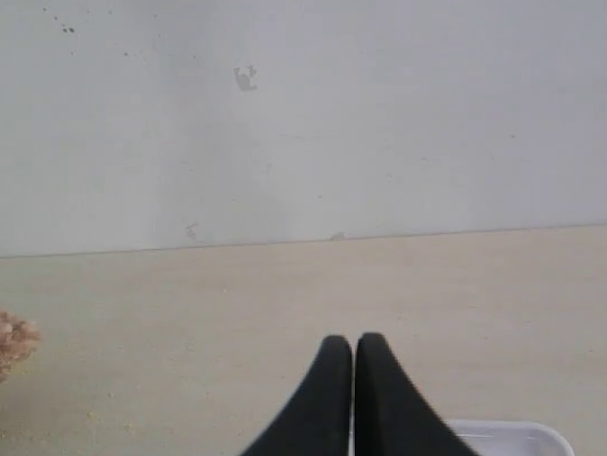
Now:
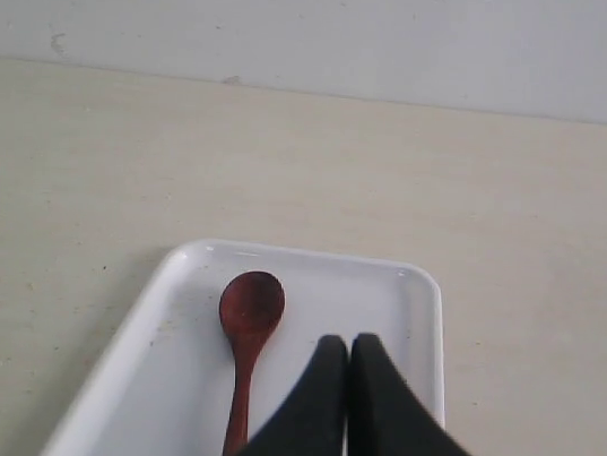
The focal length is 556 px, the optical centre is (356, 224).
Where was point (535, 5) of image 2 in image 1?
out of view
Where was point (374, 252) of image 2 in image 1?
[500, 412]
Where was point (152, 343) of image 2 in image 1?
out of view
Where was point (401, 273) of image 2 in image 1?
[531, 435]
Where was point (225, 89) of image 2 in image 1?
[333, 246]
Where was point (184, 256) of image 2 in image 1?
hidden
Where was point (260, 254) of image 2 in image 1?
hidden
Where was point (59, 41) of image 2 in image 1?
[193, 229]
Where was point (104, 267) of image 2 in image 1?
out of view
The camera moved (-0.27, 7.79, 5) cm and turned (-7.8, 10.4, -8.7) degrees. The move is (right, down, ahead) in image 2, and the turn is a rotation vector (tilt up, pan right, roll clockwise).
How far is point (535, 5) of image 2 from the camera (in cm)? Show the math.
Same point in image 1: out of view, so can't triangulate
Estimated depth ~ 61.8 cm
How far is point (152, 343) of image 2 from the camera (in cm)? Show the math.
Same point in image 1: out of view, so can't triangulate
Estimated depth ~ 35.4 cm
